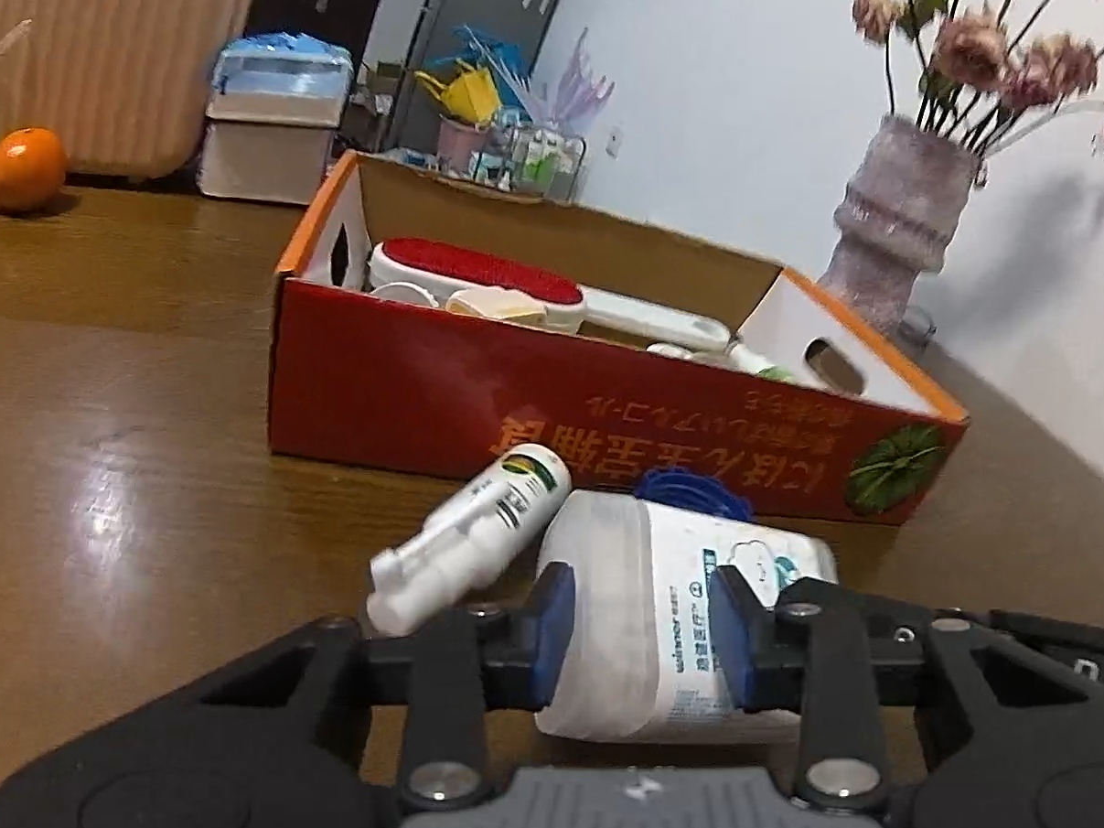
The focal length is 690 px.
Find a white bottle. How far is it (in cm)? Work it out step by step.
Location: (464, 547)
Edge pixels: (438, 507), (495, 578)
Span in the image = sqrt((495 - 438)^2 + (578 - 507)^2) = 91 px
Physical span: about 2.8 cm
Distance from the camera = focal length * physical span / span in the image = 690 * 2.8 / 91 = 21.2 cm
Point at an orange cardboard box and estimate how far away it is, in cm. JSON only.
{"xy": [372, 382], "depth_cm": 22.4}
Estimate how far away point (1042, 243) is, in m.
0.73
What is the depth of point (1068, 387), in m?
0.69
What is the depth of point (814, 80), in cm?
117.3
